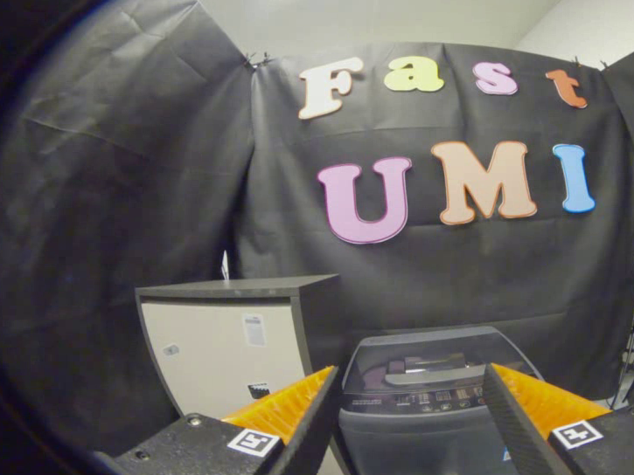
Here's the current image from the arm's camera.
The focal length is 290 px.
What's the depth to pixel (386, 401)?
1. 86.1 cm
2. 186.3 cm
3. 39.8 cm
3
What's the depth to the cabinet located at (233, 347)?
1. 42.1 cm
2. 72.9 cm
1
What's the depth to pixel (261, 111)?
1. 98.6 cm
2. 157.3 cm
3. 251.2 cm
1
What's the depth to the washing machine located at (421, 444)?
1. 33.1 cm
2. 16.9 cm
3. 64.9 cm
1
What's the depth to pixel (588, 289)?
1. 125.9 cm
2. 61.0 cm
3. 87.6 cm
2
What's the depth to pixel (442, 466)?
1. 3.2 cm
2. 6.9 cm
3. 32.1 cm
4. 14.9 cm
3
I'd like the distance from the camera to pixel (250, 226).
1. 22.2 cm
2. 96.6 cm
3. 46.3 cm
2
